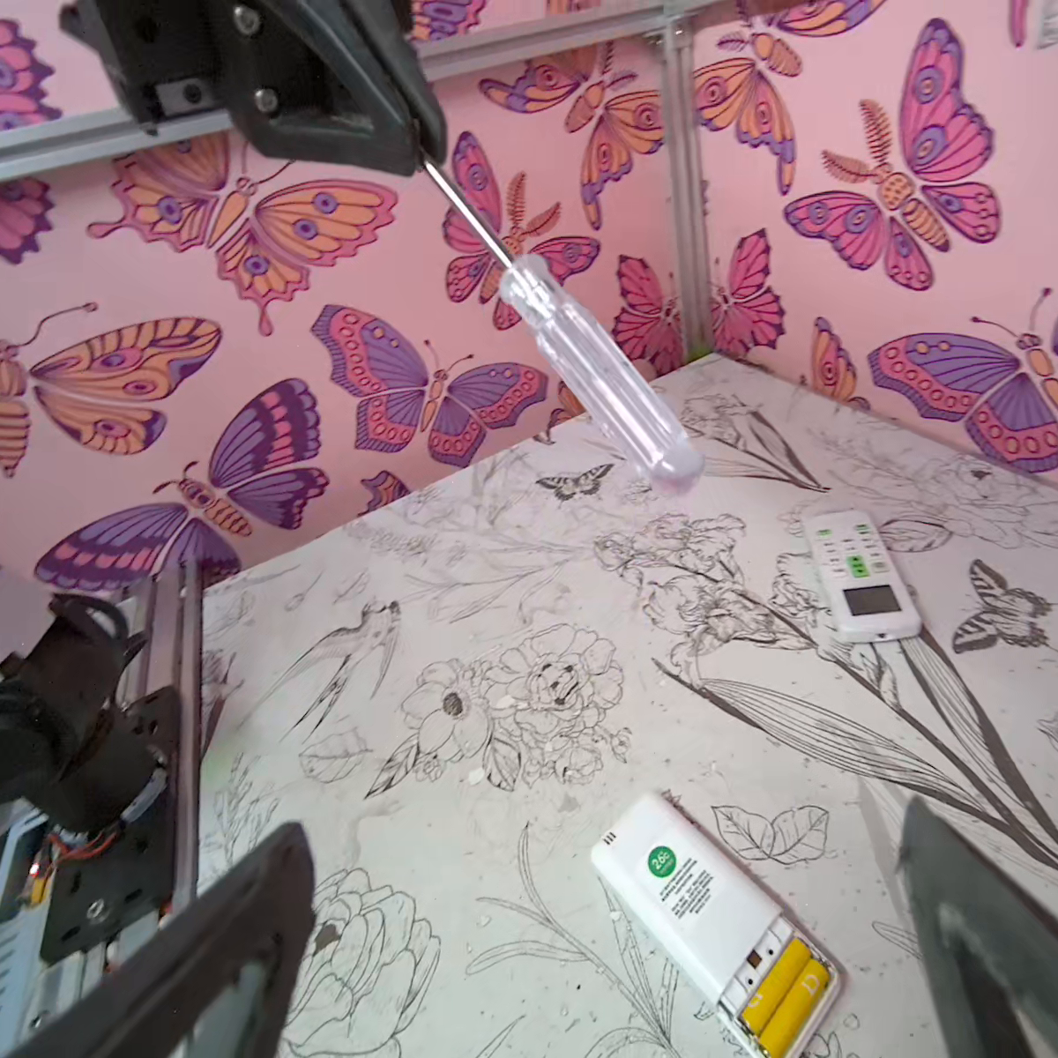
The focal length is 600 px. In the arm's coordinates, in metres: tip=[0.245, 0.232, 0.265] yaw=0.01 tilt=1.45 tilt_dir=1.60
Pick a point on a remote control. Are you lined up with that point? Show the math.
Remote control: pixel (689, 889)
Spot straight below the gripper: below the picture
Offset right in the picture ≈ 0.006 m
Offset up in the picture ≈ 0.107 m
Picture right, in the arm's axes = (cos(yaw), sin(yaw)) = (cos(0.01), sin(0.01)) = (1.000, 0.010)
Picture up, in the arm's axes = (-sin(yaw), cos(yaw)) = (-0.010, 1.000)
Move = offset right × picture right + offset up × picture up = 0.006 × (1.000, 0.010) + 0.107 × (-0.010, 1.000) = (0.005, 0.107) m
Target = tip + move = (0.245, 0.232) + (0.005, 0.107) = (0.250, 0.339) m
Length of the move = √(0.005² + 0.107²) = 0.107 m
Lined up (within 0.02 m)? 0.107 ≥ 0.02, so no
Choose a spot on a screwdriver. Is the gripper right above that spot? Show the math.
Screwdriver: pixel (599, 367)
Spot straight below the gripper: below the picture
Offset right in the picture ≈ 0.007 m
Offset up in the picture ≈ 0.102 m
Picture right, in the arm's axes = (cos(yaw), sin(yaw)) = (cos(0.01), sin(0.01)) = (1.000, 0.010)
Picture up, in the arm's axes = (-sin(yaw), cos(yaw)) = (-0.010, 1.000)
Move = offset right × picture right + offset up × picture up = 0.007 × (1.000, 0.010) + 0.102 × (-0.010, 1.000) = (0.006, 0.102) m
Target = tip + move = (0.245, 0.232) + (0.006, 0.102) = (0.251, 0.334) m
Length of the move = √(0.006² + 0.102²) = 0.102 m
Lined up (within 0.02 m)? 0.102 ≥ 0.02, so no
